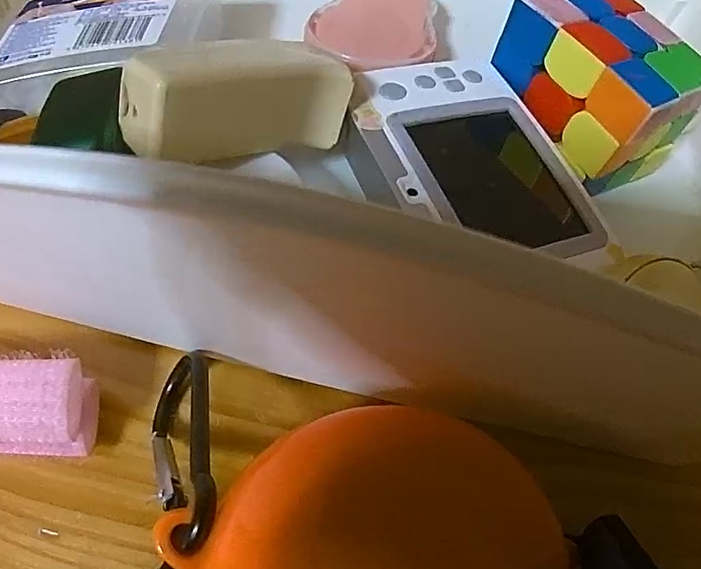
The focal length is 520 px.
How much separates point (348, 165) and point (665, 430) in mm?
100

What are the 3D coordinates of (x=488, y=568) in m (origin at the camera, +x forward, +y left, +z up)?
(0.078, -0.024, -0.049)

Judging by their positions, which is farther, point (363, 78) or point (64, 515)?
point (363, 78)

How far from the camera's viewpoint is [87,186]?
5.5 cm

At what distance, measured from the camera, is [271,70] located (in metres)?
0.120

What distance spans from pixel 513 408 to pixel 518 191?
59 mm

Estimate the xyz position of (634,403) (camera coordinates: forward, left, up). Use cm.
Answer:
(8.0, -5.0, -2.0)

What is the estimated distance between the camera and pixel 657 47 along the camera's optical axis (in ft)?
0.425

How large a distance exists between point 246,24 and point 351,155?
0.103 meters

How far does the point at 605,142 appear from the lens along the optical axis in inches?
5.27

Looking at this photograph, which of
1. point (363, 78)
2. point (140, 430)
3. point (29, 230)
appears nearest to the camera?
point (29, 230)

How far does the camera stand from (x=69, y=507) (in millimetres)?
111

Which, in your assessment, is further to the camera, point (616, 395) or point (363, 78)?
point (363, 78)

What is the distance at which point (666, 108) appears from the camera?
4.69 inches

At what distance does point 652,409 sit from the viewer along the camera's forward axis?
3.17 inches

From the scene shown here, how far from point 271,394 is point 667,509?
119 millimetres

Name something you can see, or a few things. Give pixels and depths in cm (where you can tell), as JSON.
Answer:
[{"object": "colour cube", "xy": [605, 73], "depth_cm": 12.2}, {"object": "beige block", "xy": [233, 99], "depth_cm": 11.7}, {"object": "white bin", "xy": [149, 242], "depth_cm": 6.8}, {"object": "labelled clear box", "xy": [98, 31]}, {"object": "black carabiner", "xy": [187, 428]}, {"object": "pink lid", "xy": [377, 27], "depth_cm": 17.2}]

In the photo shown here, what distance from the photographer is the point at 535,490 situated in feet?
0.292
